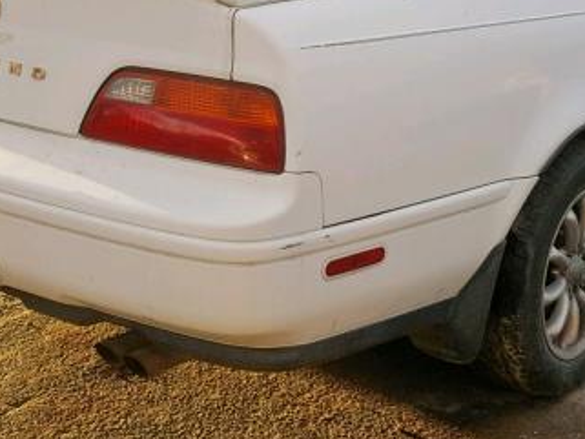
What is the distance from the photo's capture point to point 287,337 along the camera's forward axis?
2.32 meters

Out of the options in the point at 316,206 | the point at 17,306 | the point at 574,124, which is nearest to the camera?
the point at 316,206

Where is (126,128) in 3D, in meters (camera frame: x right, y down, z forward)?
(-0.33, -0.18, 2.34)

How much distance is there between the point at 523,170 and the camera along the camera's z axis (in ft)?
8.70

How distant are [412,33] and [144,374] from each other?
0.98m

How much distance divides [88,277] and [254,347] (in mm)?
360

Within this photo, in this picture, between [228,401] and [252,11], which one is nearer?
[252,11]

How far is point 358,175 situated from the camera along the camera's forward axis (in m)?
2.28

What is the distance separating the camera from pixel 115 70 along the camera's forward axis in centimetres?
236

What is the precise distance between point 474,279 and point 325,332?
450mm

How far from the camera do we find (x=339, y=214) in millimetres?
2268

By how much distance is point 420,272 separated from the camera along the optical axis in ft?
8.10

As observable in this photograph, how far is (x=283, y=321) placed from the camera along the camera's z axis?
2.26m

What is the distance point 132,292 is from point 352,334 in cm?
47

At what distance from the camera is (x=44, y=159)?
2.43 meters

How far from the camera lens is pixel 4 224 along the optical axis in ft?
8.04

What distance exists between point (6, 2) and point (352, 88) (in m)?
0.81

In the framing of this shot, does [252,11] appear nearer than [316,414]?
Yes

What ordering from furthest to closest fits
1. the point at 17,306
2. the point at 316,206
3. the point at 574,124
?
the point at 17,306 > the point at 574,124 > the point at 316,206

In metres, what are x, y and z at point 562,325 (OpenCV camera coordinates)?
(0.71, 0.28, 3.03)

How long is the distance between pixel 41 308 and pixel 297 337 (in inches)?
24.7

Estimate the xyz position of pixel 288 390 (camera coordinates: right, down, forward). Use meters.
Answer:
(-0.01, 0.45, 3.09)

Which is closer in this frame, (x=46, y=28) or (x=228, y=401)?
(x=46, y=28)
